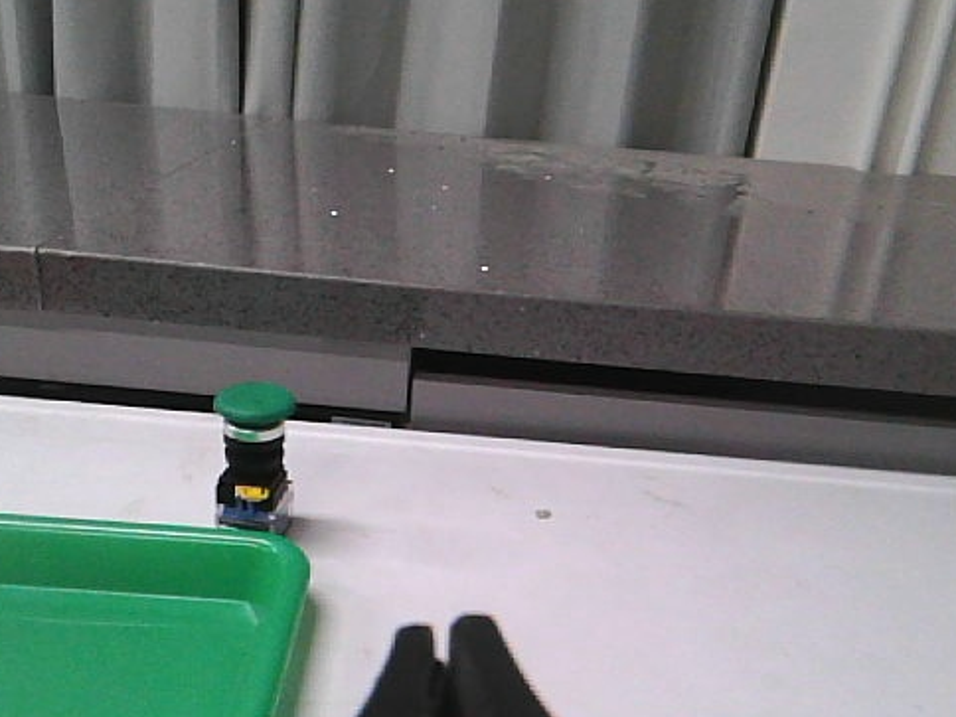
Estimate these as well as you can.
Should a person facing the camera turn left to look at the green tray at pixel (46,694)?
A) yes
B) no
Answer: B
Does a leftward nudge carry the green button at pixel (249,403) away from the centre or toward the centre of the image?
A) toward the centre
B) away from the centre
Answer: B
